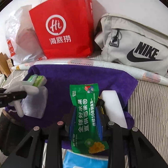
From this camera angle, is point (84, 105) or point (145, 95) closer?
point (84, 105)

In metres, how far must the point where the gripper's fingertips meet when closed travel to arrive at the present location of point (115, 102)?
0.053

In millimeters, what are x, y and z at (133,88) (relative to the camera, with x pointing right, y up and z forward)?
(120, -10, 167)

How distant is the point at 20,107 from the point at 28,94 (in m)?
0.038

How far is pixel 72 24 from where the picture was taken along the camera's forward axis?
209 mm

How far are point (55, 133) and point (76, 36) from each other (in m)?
0.281

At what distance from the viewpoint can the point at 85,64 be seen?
23.7 cm

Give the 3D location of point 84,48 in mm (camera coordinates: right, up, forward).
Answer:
(2, 135, 278)

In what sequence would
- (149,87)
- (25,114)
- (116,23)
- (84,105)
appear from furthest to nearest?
(149,87)
(116,23)
(25,114)
(84,105)

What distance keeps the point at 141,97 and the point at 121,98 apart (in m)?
0.085

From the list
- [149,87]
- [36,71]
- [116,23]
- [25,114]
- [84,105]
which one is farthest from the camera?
[36,71]

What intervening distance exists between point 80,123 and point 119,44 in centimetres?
23.6

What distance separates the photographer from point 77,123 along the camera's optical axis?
0.106m

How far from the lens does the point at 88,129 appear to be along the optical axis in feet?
0.326

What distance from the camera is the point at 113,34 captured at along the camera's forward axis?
8.22 inches

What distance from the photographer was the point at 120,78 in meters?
0.197

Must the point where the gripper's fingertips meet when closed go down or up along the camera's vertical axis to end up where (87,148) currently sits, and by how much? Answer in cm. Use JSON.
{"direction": "down", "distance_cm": 4.8}

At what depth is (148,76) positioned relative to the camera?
19.6 cm

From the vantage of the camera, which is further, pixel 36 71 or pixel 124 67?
pixel 36 71

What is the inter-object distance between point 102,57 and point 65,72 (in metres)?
0.164

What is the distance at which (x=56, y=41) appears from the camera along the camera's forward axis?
269 millimetres

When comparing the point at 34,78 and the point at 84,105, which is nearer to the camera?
the point at 84,105

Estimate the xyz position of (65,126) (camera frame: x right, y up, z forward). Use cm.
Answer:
(-1.9, -4.4, 7.2)

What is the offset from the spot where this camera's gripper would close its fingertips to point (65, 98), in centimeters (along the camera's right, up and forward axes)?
(-5.2, 0.4, 7.8)

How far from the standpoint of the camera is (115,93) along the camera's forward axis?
0.478 feet

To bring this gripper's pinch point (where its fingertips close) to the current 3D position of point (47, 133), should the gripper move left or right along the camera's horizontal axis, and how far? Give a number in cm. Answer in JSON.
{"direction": "left", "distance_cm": 4.1}

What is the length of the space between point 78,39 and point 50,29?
0.119 m
